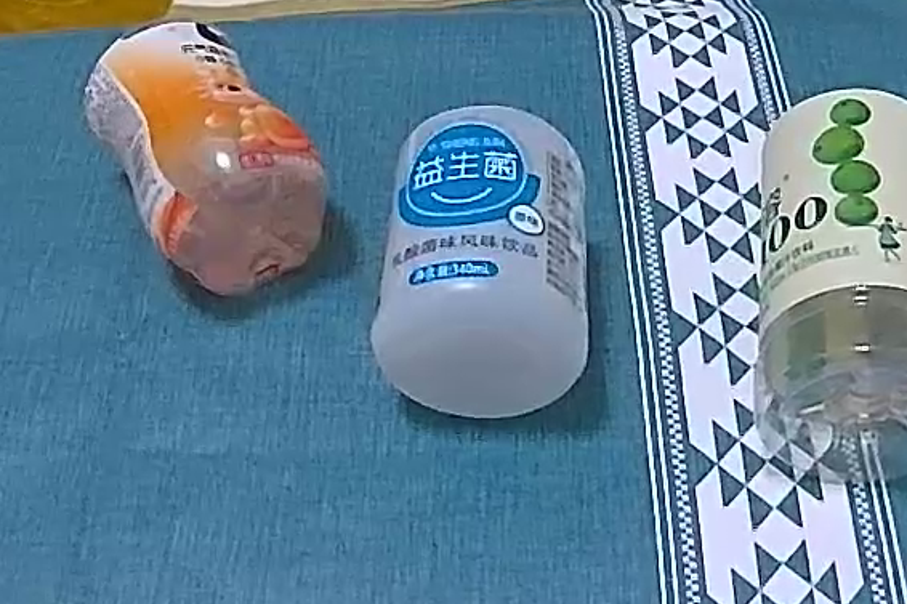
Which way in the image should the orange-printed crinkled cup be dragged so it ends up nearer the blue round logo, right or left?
Right
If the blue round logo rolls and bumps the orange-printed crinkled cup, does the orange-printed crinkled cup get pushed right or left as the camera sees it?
Left
